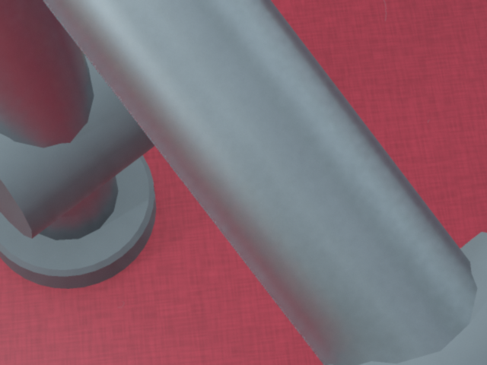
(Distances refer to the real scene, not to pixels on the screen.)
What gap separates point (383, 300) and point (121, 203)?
511 mm

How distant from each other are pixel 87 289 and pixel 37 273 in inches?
1.87

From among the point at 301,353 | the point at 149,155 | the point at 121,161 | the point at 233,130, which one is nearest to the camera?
the point at 233,130

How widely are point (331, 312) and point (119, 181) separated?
509 millimetres

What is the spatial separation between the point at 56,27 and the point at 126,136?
13.0 centimetres

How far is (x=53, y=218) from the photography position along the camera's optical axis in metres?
0.922

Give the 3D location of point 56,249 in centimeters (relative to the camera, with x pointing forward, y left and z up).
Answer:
(101.3, 15.1, -5.4)

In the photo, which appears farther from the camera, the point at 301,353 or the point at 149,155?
the point at 149,155

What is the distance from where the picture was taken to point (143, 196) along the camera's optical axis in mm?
1034

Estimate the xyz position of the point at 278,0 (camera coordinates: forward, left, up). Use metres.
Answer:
(1.163, -0.033, 0.169)

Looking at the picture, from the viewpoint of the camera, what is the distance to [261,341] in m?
1.016

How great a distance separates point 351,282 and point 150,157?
561 mm

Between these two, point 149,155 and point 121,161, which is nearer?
point 121,161

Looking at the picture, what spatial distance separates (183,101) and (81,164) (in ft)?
1.199

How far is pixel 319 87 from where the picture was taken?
56.0cm

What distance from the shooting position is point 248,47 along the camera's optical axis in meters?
0.546

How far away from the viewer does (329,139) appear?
55.0 cm

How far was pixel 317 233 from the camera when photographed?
0.546 m

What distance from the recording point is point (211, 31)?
54.3 centimetres

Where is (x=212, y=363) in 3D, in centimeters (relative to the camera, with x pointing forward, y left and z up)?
(100.8, 2.5, -14.5)

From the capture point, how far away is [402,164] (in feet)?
3.570

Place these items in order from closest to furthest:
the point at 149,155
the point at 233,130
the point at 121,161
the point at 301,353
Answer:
the point at 233,130, the point at 121,161, the point at 301,353, the point at 149,155

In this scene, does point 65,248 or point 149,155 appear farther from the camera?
point 149,155
